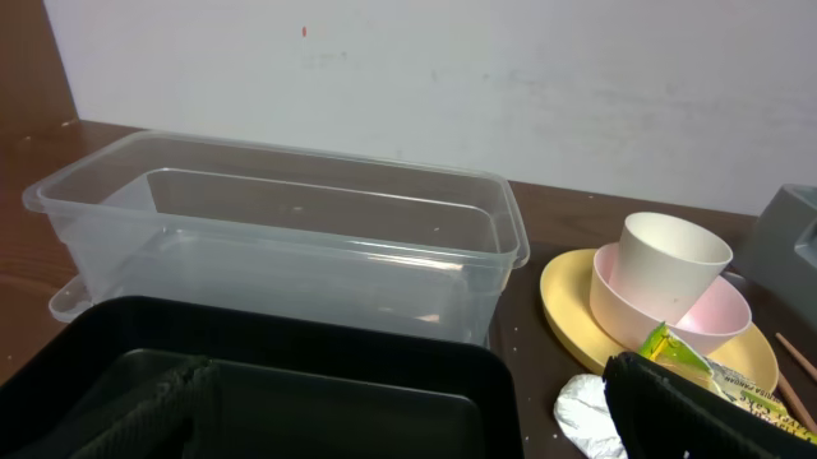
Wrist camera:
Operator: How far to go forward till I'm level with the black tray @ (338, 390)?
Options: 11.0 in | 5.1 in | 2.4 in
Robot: 5.1 in
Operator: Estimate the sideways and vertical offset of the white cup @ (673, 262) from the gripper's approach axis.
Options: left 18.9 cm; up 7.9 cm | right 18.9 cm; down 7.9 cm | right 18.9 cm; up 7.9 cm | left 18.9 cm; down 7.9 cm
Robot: right 18.9 cm; down 7.9 cm
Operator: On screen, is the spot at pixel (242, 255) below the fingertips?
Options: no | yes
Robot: no
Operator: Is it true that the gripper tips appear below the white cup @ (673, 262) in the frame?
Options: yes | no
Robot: yes
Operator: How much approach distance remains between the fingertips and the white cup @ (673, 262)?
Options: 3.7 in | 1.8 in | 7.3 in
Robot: 7.3 in
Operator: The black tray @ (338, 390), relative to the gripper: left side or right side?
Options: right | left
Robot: left
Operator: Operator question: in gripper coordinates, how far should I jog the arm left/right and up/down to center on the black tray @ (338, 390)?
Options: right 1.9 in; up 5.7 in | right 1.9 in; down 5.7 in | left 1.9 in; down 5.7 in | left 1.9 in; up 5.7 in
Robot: left 1.9 in; down 5.7 in
